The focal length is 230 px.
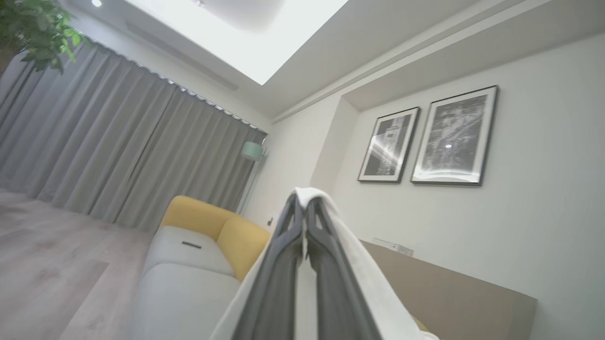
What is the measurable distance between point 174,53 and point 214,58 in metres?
0.705

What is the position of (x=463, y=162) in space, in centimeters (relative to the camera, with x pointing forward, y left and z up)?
(127.2, -90.5, 9.6)

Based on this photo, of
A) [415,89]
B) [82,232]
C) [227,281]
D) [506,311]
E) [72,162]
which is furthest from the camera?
[72,162]

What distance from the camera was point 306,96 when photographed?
9.702 ft

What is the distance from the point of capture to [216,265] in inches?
64.71

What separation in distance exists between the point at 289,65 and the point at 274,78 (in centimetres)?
36.8

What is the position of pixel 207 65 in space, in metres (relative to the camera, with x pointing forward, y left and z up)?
(3.161, 1.316, 1.583)

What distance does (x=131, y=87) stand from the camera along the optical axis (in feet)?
9.994

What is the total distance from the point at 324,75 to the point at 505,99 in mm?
1659

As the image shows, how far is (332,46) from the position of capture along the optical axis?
6.789 feet

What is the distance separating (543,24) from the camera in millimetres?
1048

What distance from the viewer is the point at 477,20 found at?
125.9 centimetres

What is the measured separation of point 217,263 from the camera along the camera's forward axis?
169.8cm

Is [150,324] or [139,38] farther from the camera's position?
[139,38]

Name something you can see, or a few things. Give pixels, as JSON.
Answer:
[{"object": "garment", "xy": [364, 273]}]

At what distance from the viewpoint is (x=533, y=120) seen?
107.6 centimetres

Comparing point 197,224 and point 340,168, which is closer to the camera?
point 340,168

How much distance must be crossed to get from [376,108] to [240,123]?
7.790ft
